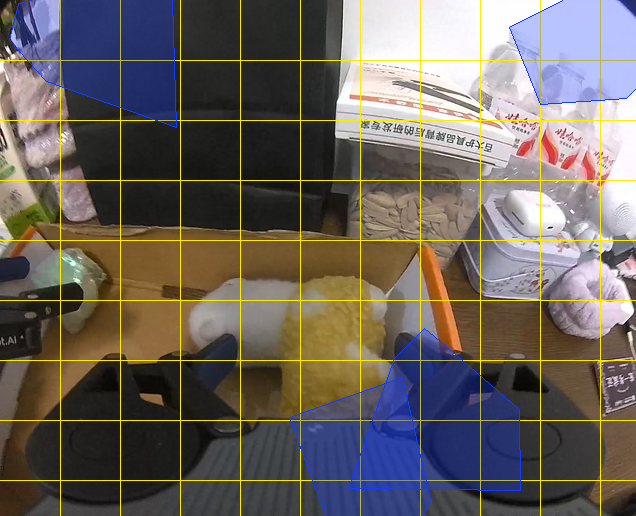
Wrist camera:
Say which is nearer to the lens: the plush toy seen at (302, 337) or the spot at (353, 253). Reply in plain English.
The nearer one is the plush toy seen at (302, 337).
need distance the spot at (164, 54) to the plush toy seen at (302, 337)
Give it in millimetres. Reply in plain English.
About 204 millimetres, straight-line.
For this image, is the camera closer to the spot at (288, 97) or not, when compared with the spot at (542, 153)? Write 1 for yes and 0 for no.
1
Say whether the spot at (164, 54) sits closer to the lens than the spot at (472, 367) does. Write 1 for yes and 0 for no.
0
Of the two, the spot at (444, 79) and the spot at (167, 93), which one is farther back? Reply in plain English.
The spot at (444, 79) is more distant.
